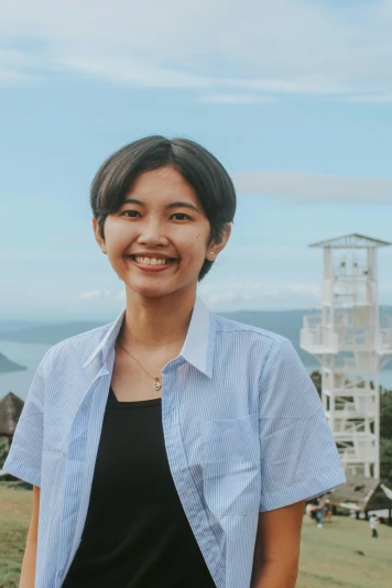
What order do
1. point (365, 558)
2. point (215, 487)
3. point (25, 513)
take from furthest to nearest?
point (365, 558), point (25, 513), point (215, 487)

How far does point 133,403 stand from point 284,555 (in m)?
0.48

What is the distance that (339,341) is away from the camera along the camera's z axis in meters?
36.3

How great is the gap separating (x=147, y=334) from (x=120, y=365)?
98mm

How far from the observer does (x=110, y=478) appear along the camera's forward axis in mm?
2067

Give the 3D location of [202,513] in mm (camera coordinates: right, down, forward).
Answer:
(13, 471, 1986)

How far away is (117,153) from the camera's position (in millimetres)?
2148

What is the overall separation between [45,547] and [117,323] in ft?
1.84

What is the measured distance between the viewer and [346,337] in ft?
120

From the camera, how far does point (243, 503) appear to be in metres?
1.95

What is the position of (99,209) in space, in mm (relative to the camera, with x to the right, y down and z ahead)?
(-227, -198, 2199)

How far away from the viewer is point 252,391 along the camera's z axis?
2.03m

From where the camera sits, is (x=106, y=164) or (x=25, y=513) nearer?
(x=106, y=164)

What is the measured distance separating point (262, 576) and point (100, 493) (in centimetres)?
40

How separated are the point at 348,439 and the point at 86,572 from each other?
3369cm

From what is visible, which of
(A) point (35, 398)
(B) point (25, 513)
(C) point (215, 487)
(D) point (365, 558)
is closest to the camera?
(C) point (215, 487)

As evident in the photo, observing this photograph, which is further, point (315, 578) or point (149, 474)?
point (315, 578)

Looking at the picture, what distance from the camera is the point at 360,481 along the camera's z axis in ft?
99.1

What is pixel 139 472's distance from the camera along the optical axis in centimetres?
204

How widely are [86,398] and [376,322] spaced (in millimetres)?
35008

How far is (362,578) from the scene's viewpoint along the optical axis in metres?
14.2

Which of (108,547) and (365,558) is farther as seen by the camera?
(365,558)

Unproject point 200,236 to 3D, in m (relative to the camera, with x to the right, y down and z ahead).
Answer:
(0.01, -0.13, 2.13)
